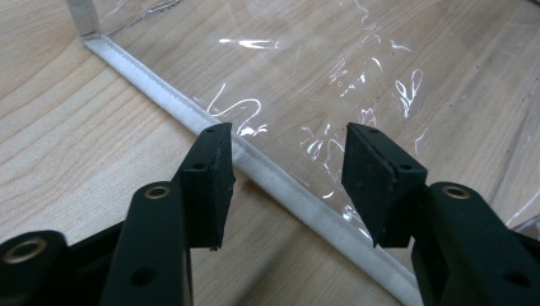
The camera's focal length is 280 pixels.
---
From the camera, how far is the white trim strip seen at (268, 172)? Looks like 11.9 centimetres.
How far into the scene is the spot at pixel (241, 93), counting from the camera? Close to 13.7 centimetres.
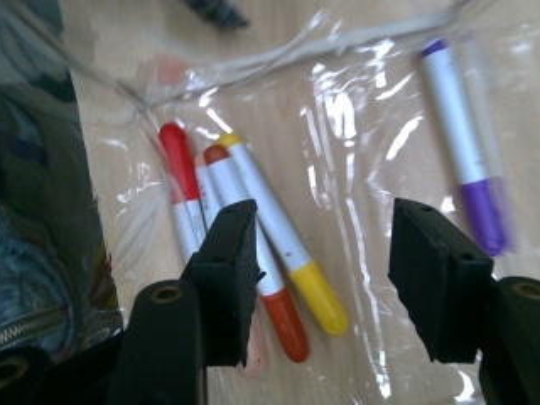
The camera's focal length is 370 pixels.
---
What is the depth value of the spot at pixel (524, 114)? The camera is 22.2 centimetres from the spot at pixel (524, 114).
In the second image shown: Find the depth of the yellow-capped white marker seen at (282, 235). Looks like 21.1 centimetres.
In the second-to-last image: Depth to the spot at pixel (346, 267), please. 10.8 centimetres from the camera.
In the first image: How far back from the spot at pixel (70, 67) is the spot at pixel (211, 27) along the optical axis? The gap is 2.1 centimetres.
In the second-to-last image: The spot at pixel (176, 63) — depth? The spot at pixel (176, 63) sits about 14.0 centimetres away.
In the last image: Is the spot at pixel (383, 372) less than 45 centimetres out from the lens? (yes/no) yes
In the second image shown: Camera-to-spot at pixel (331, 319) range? 21.0 centimetres, roughly.
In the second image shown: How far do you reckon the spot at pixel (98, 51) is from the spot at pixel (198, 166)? I get 9.6 centimetres.
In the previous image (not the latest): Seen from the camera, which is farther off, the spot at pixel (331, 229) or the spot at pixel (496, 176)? The spot at pixel (496, 176), I'd say.
